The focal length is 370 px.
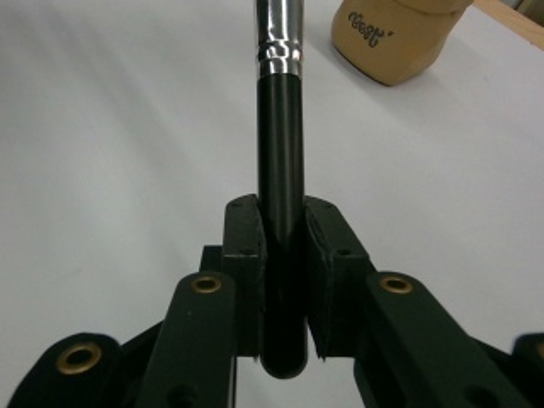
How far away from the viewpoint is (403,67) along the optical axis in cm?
27.5

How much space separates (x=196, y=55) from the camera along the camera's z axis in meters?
0.271

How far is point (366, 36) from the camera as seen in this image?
26.9 cm

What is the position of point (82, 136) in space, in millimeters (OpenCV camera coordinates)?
(-113, -40, 211)

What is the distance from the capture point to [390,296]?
0.063m

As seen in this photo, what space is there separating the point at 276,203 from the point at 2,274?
15.0cm

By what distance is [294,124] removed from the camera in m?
0.085

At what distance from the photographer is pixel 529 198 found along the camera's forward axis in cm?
24.8

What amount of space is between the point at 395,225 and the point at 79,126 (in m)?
0.196

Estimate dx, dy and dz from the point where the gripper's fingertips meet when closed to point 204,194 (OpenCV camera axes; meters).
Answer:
(-0.038, -0.011, 0.092)

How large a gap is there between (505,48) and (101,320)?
15.72 inches

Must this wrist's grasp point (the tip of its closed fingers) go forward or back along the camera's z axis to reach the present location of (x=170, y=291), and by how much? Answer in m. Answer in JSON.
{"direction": "forward", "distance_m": 0.059}

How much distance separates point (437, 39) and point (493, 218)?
129 mm

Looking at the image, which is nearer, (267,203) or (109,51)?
(267,203)

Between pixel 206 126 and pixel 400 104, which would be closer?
pixel 206 126

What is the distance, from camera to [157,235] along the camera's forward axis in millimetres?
185

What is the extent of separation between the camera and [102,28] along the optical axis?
0.271m

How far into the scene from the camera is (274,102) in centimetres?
8.3

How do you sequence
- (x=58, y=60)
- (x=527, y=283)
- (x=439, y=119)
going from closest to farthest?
(x=527, y=283) → (x=58, y=60) → (x=439, y=119)

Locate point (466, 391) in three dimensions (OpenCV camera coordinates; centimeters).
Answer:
(2.4, 2.3, 4.7)

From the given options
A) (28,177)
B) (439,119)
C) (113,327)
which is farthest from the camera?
(439,119)

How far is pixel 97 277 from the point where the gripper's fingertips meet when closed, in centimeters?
10.4

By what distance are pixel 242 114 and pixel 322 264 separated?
19.0 centimetres

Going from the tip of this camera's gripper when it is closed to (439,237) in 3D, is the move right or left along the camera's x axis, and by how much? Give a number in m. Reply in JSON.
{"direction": "right", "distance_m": 0.094}

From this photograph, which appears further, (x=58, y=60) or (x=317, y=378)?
(x=58, y=60)

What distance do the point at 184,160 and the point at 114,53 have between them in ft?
0.366

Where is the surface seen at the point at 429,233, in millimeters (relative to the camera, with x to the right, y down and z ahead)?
(90, 17, 218)
